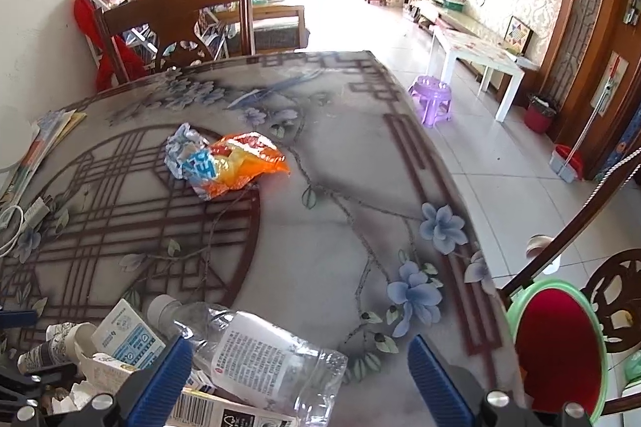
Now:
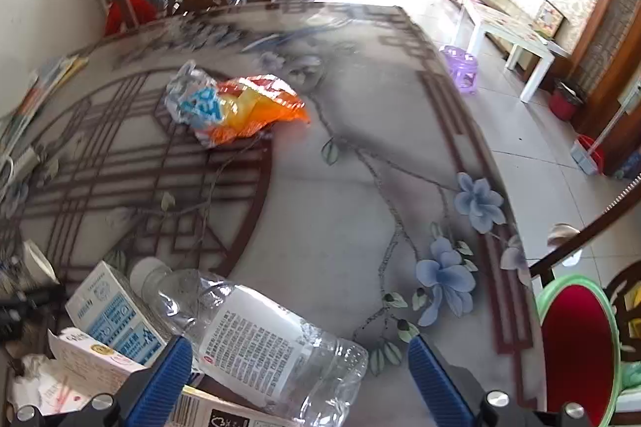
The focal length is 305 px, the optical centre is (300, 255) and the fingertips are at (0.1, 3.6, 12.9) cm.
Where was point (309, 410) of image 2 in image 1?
[301, 404]
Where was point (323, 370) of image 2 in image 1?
[310, 371]
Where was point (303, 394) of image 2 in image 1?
[296, 391]
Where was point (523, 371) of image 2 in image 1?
[495, 368]
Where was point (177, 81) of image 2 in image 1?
[174, 142]
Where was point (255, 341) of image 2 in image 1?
[256, 352]
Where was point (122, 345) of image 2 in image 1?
[144, 366]
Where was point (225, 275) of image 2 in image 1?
[228, 306]
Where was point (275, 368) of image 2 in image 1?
[273, 372]
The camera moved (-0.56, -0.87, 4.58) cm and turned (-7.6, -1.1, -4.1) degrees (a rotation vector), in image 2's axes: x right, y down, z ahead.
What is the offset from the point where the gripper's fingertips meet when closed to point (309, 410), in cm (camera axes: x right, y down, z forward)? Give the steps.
In image 1: (301, 404)
Lens distortion: significant, but it mostly cancels in the depth
With the camera's turn undone = (301, 404) rotated by (7.6, 1.1, 4.1) degrees = (298, 357)
Shift in y = 357 - 410 = -53 px
Pixels from centre = 357 - 255 = 102 px
Depth = (focal length * move down - pixels from centre * move ahead) / shift = (305 * (-0.87) - 102 * 4.58) / (-53) = (-265.35 - 467.16) / (-53) = -732.51 / (-53) = 13.8 cm
Right of the camera ~ 0.4 cm
Down from the camera ~ 7.7 cm
Offset = (right, down, depth) - fingertips = (0.4, 7.7, 13.8) - (0.1, 3.6, 12.9) = (0.3, 4.1, 0.9) cm
If I closed now, would that point be between the fingertips? no
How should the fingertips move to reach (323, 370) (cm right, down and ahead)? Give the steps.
In image 1: (310, 371)
Lens distortion: small
With the camera's turn undone = (310, 371) rotated by (7.6, 1.1, 4.1) degrees = (309, 327)
Shift in y = 327 - 370 = -43 px
Pixels from centre = 327 - 255 = 72 px
Depth = (focal length * move down - pixels from centre * move ahead) / shift = (305 * (-0.87) - 72 * 4.58) / (-43) = (-265.35 - 329.76) / (-43) = -595.11 / (-43) = 13.8 cm
Right of the camera ~ 1.1 cm
Down from the camera ~ 5.5 cm
Offset = (right, down, depth) - fingertips = (1.1, 5.5, 13.8) - (0.1, 3.6, 12.9) = (1.0, 1.9, 0.9) cm
If I closed now, would that point be between the fingertips? no
